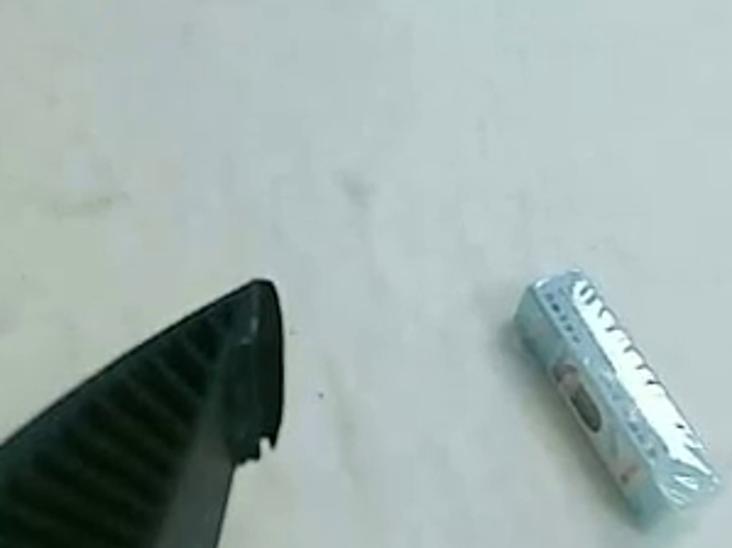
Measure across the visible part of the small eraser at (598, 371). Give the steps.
Actual span ≈ 6.0 cm
Edge pixels: (538, 279), (687, 507)
Span in pixels = √((687 - 538)² + (507 - 279)²) = 272 px
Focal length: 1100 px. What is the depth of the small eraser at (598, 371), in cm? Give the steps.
Depth = focal length · actual span / span in pixels = 1100 · 6.0 / 272 = 24.3 cm
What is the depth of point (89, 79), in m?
0.307
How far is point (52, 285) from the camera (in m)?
0.264
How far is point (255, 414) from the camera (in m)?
0.123
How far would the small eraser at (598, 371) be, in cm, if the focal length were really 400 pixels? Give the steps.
Depth = focal length · actual span / span in pixels = 400 · 6.0 / 272 = 8.8 cm
